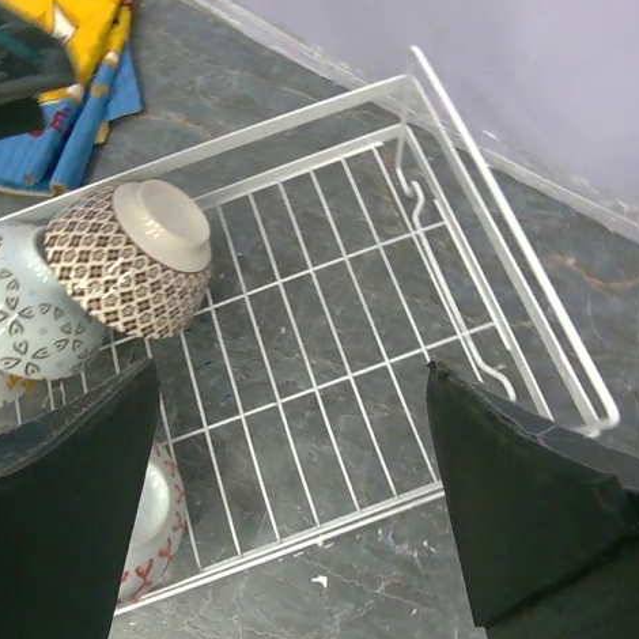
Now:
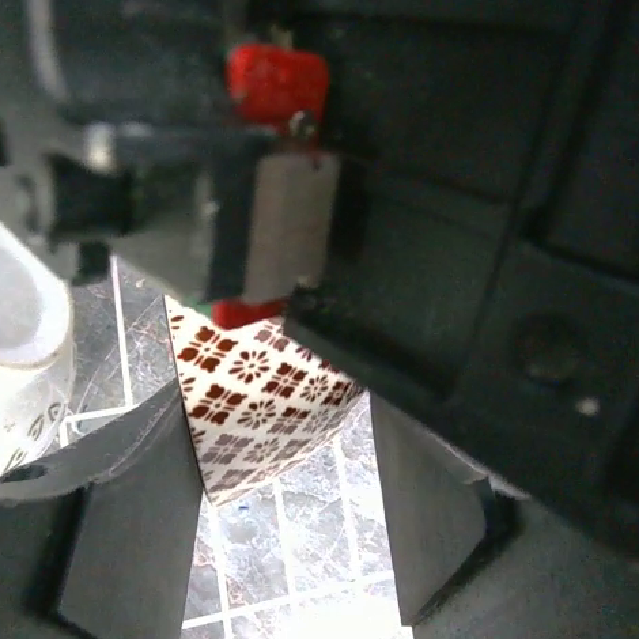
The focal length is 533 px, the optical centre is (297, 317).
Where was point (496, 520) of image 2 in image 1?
on the gripper
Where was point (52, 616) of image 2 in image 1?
on the gripper
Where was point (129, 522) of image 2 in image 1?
on the gripper
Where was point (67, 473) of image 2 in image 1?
on the gripper
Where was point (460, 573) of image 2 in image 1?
on the gripper
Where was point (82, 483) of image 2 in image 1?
on the gripper
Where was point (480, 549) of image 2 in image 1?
on the gripper
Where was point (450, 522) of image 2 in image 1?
on the gripper
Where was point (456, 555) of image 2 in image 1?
on the gripper
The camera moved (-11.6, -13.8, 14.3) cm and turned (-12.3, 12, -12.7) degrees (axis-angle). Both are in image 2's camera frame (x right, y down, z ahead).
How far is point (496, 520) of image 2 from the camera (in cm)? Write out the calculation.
In image 1: it moves with the camera, so can't triangulate
Depth by eye ≈ 5.7 cm
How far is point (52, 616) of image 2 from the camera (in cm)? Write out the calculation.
In image 1: it moves with the camera, so can't triangulate
Depth by eye ≈ 5.8 cm
